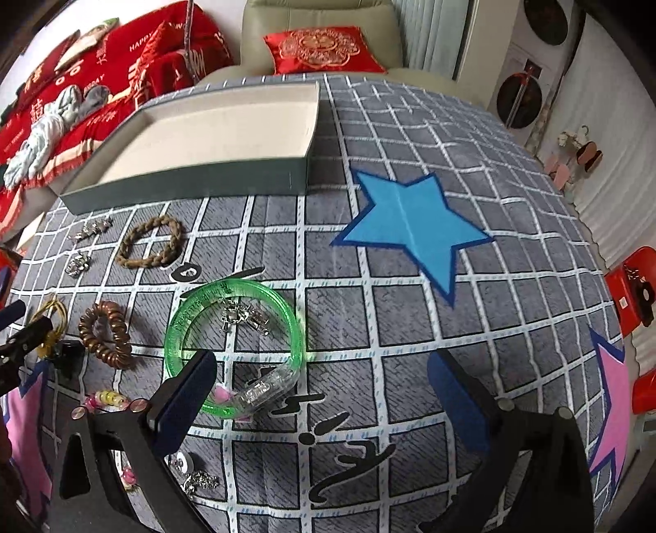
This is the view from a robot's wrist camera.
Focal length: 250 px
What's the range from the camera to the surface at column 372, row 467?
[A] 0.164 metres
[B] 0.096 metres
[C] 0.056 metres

B

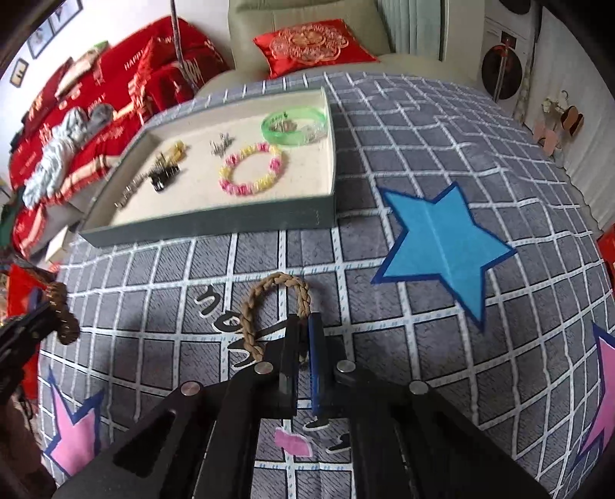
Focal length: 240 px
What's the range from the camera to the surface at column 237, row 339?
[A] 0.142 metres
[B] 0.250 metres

A

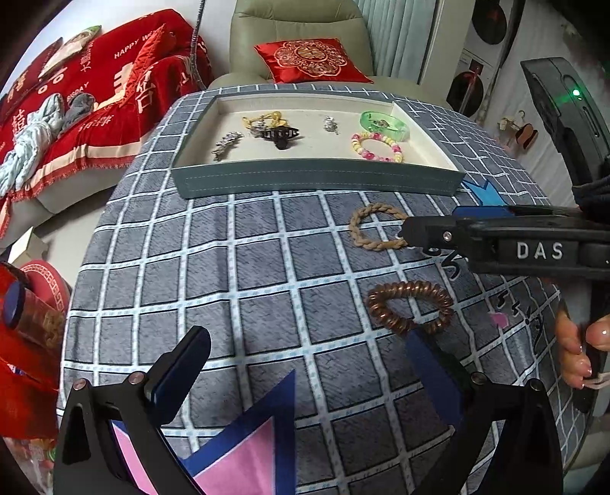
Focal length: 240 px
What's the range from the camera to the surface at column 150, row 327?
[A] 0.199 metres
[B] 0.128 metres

B

